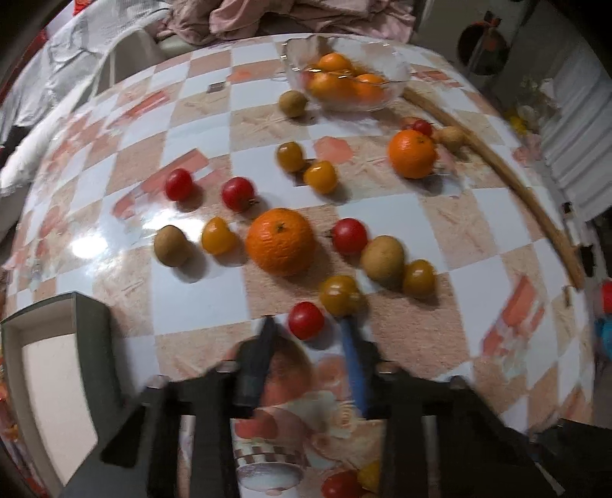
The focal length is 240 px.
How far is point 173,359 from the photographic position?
0.382 feet

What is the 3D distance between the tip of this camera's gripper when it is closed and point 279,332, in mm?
17

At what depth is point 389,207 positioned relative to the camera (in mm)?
155

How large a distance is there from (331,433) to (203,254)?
132 millimetres

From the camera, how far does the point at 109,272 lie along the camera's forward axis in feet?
0.43

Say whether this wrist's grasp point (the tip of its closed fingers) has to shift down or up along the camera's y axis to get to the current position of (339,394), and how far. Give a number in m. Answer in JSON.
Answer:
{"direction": "down", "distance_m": 0.039}

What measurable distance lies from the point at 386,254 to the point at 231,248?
0.09 m

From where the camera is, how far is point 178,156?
0.540ft

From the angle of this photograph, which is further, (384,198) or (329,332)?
(384,198)

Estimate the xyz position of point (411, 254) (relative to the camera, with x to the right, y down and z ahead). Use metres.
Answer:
(0.068, -0.004, 0.144)

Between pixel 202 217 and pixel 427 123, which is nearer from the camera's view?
pixel 202 217

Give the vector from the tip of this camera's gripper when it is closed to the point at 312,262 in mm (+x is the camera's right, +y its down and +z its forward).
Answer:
(3, -34, 9)

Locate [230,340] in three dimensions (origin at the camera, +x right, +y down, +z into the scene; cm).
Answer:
(-4.4, 4.5, 12.3)

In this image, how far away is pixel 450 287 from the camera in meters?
0.14

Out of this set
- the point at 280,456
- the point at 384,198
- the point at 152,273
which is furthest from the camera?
the point at 384,198

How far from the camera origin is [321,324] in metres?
0.12

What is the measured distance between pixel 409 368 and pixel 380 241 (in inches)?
3.04

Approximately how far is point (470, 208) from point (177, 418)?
9.11 inches

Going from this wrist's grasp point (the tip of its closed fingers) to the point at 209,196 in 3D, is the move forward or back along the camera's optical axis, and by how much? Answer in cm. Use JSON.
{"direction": "forward", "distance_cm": 2.2}

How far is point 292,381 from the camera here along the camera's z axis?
4.62 inches

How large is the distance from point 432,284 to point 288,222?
8.7 cm

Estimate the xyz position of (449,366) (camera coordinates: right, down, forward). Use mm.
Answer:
(90, 67, 121)

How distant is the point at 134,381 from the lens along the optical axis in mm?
108

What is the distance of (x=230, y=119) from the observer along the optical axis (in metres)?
0.18

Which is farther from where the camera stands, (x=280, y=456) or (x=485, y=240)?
(x=485, y=240)

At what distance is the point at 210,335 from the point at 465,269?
175mm

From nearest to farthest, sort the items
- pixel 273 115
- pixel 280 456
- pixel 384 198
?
pixel 280 456 → pixel 384 198 → pixel 273 115
